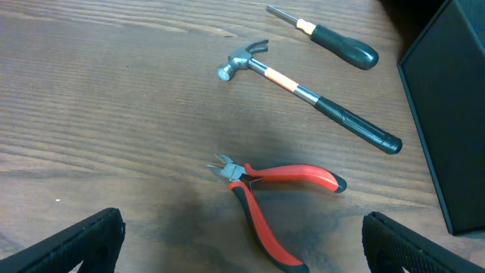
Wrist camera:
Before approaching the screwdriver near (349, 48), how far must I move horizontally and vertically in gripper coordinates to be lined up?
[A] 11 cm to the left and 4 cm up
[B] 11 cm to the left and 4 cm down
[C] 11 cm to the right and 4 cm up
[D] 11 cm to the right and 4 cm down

[C]

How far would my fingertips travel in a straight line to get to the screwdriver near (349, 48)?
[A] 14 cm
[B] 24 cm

[B]

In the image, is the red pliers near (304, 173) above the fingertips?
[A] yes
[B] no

[A]

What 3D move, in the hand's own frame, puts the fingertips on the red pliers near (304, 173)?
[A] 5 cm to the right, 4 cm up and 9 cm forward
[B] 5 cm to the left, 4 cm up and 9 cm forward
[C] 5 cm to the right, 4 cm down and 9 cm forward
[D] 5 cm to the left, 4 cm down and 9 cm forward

[C]

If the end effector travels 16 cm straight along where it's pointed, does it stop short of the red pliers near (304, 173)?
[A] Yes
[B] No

[B]

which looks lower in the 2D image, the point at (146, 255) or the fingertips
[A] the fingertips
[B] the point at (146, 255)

[B]

